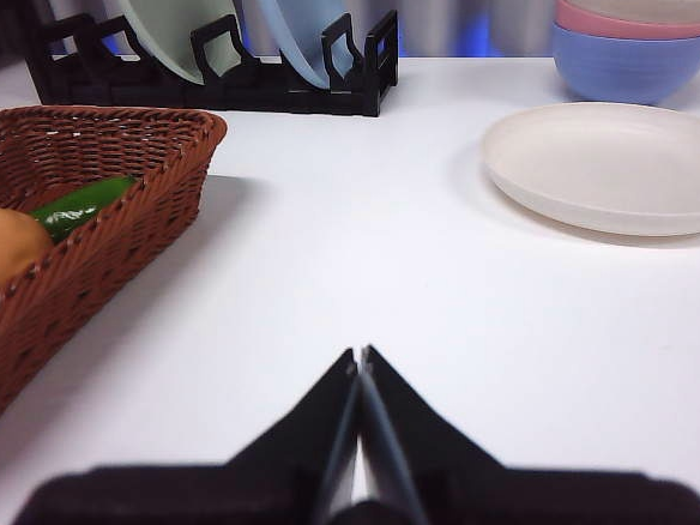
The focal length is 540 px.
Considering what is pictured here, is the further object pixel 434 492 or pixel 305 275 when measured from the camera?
pixel 305 275

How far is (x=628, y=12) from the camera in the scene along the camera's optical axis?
0.452m

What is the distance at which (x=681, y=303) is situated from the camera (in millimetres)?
292

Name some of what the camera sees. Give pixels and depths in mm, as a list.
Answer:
- green cucumber (82, 206): 332 mm
- basket (148, 223): 321 mm
- black dish rack (213, 74): 597 mm

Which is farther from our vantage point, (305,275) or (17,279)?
(305,275)

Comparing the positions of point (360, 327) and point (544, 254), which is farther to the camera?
point (544, 254)

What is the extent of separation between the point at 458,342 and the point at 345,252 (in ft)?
0.354

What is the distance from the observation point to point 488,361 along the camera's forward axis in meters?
0.267

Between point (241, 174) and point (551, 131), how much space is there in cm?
27.2

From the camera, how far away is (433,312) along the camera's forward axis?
300 millimetres

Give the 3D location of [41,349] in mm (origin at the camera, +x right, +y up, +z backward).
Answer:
(-149, -42, -267)

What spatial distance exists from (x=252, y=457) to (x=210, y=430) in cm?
17.6

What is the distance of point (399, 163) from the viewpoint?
467 millimetres

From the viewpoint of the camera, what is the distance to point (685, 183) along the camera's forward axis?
15.41 inches

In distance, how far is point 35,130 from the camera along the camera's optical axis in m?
0.427

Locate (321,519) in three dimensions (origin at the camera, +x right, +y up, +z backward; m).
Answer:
(-0.004, -0.038, -0.080)

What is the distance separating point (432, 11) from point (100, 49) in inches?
16.79

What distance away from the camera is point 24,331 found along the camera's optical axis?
0.803ft
